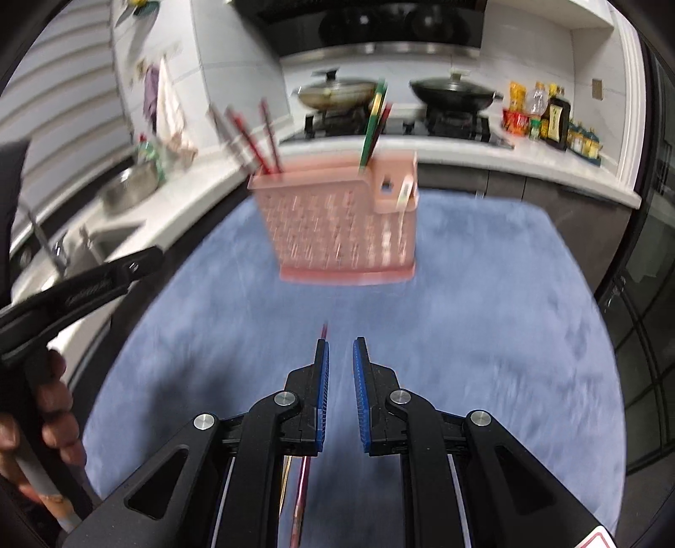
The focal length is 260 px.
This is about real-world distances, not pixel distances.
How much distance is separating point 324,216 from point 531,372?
0.28 meters

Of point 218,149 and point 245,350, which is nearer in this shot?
point 245,350

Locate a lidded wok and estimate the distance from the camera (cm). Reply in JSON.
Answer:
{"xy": [336, 91], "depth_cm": 68.8}

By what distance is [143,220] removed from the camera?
0.51 metres

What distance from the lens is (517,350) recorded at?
232 mm

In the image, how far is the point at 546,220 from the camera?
39.5cm

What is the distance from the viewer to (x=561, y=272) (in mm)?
296

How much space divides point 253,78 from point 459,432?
3.905ft

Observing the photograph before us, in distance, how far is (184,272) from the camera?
416 millimetres

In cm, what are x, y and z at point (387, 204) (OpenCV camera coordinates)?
(5.1, -8.3, 26.3)

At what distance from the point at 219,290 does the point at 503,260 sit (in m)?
0.43

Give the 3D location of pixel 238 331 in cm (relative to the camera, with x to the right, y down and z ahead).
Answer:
(-12.5, 6.0, 30.7)

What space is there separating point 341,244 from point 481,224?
0.878 ft

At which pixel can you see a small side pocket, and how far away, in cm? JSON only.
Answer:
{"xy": [401, 190], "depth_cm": 30.2}

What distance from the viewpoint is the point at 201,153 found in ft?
2.42

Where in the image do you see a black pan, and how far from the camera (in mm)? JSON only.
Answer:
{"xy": [454, 91], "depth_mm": 591}

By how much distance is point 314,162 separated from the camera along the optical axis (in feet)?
0.99

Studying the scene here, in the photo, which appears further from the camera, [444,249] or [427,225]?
[427,225]

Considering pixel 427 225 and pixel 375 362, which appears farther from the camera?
pixel 427 225

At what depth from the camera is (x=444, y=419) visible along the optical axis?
7.2cm
